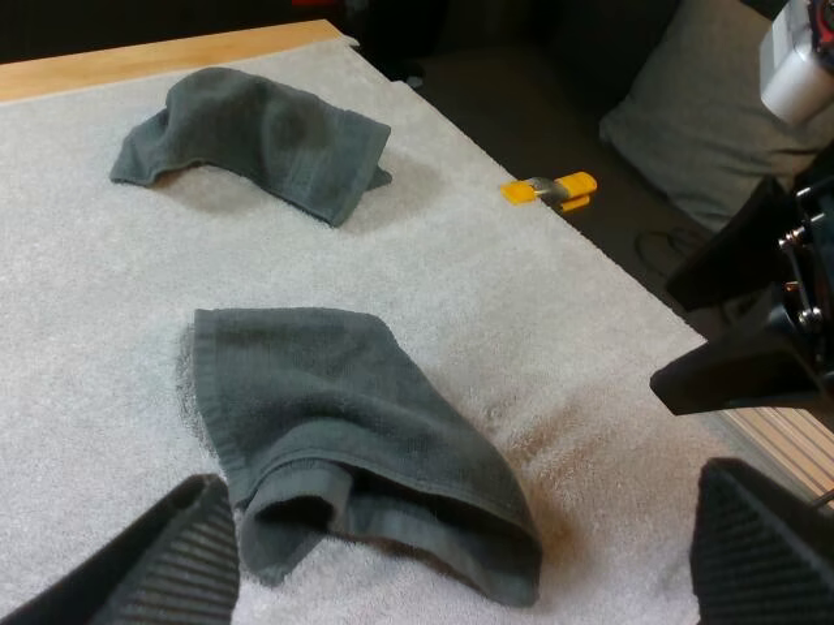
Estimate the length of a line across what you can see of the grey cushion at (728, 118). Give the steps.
Actual size ≈ 30.9 cm
Endpoints: (654, 52), (793, 176)
Apparent size = √((793 - 654)² + (176 - 52)²) = 186 px
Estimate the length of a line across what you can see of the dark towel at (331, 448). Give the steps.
Actual size ≈ 19.0 cm
Endpoints: (212, 438), (506, 465)
Apparent size = √((506 - 212)² + (465 - 438)²) = 295 px
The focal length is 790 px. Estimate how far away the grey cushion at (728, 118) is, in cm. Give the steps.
Distance = focal length × actual size / apparent size = 790 × 30.9 / 186 = 131.2 cm
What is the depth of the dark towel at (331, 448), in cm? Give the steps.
Distance = focal length × actual size / apparent size = 790 × 19.0 / 295 = 50.9 cm
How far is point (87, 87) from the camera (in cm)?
71.4
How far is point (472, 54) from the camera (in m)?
1.524
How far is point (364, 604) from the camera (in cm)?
47.3
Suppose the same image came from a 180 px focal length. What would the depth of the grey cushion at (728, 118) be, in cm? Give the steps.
Distance = focal length × actual size / apparent size = 180 × 30.9 / 186 = 29.9 cm
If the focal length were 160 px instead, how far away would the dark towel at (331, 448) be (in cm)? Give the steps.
Distance = focal length × actual size / apparent size = 160 × 19.0 / 295 = 10.3 cm
